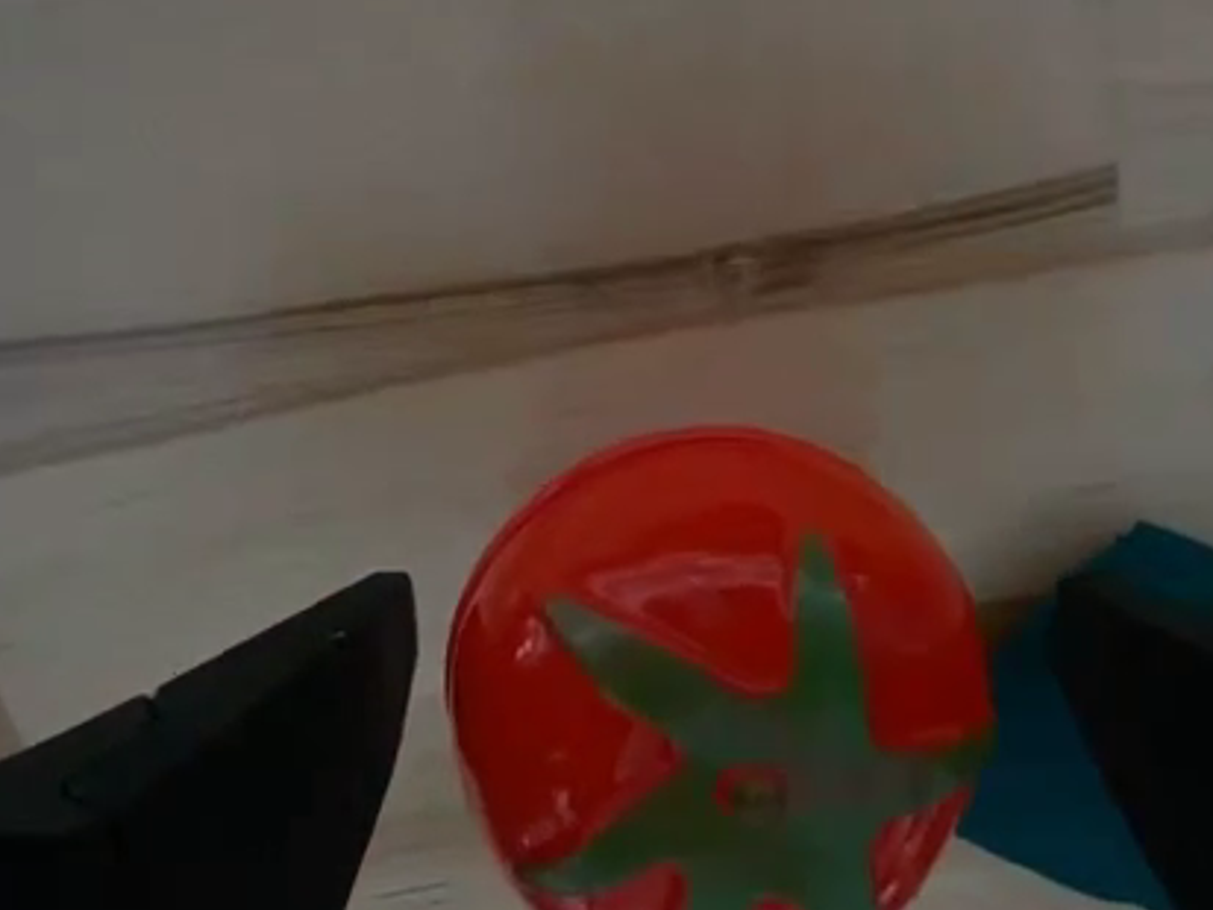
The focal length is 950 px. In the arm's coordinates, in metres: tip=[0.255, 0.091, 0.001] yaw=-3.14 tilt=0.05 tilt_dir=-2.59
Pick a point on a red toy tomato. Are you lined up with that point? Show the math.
Red toy tomato: at (721, 700)
Spot straight below the gripper: (740, 627)
Gap right in the image ≈ -0.006 m
Gap up in the image ≈ 0.009 m (as if seen from straight overhead; perspective puts the point's pixel below the landing spot)
Image right, in the arm's axes = (cos(yaw), sin(yaw)) = (cos(-3.14), sin(-3.14)) = (-1.000, -0.002)
Image up, in the arm's axes = (-sin(yaw), cos(yaw)) = (0.002, -1.000)
Move = gap right × image right + gap up × image up = -0.006 × (-1.000, -0.002) + 0.009 × (0.002, -1.000) = (0.006, -0.009) m
New position = tip + move = (0.255, 0.091) + (0.006, -0.009) = (0.261, 0.082) m
Distance to move = √(0.006² + (-0.009)²) = 0.011 m
Lined up (within 0.02 m)? 0.011 < 0.02, so yes
